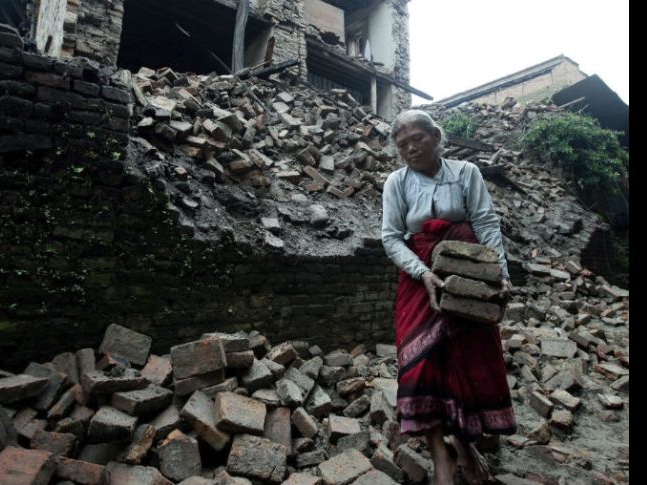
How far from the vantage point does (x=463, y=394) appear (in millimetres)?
2083

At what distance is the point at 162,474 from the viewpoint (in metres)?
2.05

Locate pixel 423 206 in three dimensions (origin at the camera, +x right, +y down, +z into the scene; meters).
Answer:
(0.59, -0.22, 2.27)

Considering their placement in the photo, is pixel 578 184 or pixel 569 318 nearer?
pixel 569 318

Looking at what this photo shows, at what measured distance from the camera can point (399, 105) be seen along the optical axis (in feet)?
40.7

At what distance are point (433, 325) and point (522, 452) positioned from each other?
1388 millimetres

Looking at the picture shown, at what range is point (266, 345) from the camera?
10.9 feet

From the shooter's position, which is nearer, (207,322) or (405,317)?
(405,317)

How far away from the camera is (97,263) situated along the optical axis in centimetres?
286

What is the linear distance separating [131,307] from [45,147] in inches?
54.1

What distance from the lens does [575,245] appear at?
908cm

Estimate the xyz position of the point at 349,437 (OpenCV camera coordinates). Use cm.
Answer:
(17, 131, 254)

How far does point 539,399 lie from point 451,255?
7.10 feet

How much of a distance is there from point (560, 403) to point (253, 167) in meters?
4.08

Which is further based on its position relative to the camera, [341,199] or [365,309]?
[341,199]

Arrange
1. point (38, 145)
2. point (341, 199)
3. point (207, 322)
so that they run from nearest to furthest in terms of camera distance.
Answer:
point (38, 145), point (207, 322), point (341, 199)

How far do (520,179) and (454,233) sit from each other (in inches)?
401

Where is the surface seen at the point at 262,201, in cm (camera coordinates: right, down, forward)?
(-74, -49, 449)

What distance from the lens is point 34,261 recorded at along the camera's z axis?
2.65 m

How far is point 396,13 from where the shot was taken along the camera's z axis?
1283cm

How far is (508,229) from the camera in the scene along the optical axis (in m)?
8.48

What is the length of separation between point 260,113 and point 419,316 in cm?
528

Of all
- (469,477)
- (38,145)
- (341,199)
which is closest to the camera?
(469,477)
